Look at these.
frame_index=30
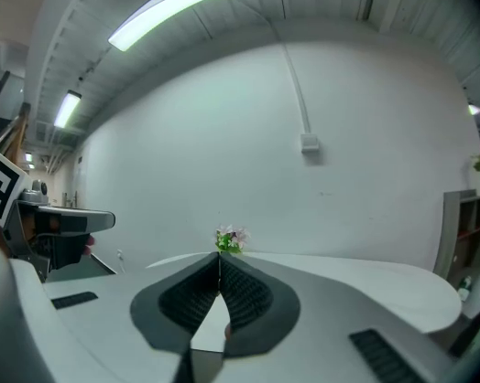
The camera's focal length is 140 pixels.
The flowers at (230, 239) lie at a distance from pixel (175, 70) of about 58.4 inches.
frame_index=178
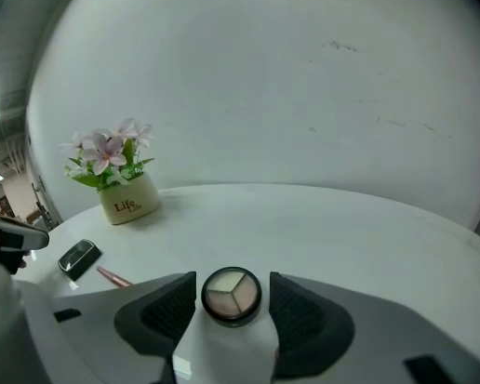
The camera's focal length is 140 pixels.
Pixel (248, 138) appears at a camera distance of 12.0 inches.
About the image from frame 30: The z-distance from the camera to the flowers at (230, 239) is 21.3 inches.
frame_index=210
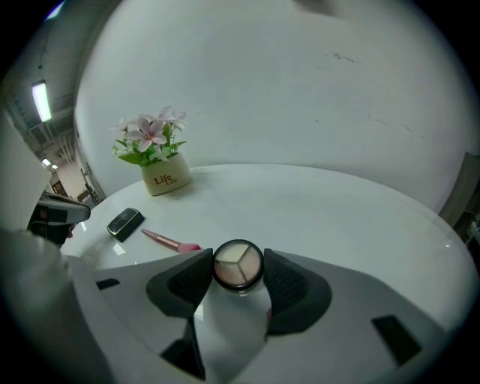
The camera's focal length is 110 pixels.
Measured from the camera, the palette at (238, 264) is 3.7 inches away.
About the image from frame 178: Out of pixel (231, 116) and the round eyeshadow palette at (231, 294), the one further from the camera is pixel (231, 116).
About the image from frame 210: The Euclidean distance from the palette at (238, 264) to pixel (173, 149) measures 10.7 inches.
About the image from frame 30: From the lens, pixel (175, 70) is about 36.7 inches away.
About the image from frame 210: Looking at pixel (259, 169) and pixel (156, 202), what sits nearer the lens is pixel (156, 202).
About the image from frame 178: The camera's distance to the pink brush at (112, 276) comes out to 4.2 inches.
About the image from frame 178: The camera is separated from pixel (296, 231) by 7.0 inches.
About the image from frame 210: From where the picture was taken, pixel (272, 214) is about 6.3 inches away.
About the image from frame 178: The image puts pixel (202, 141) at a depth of 13.0 inches.
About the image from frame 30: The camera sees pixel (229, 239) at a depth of 21.5 inches.
